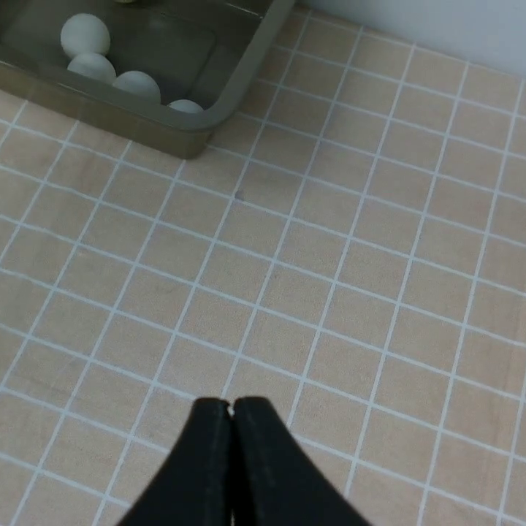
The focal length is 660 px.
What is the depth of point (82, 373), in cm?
46.1
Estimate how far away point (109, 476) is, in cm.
43.3
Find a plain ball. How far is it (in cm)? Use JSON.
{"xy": [86, 37], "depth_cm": 54.4}
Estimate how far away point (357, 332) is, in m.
0.475
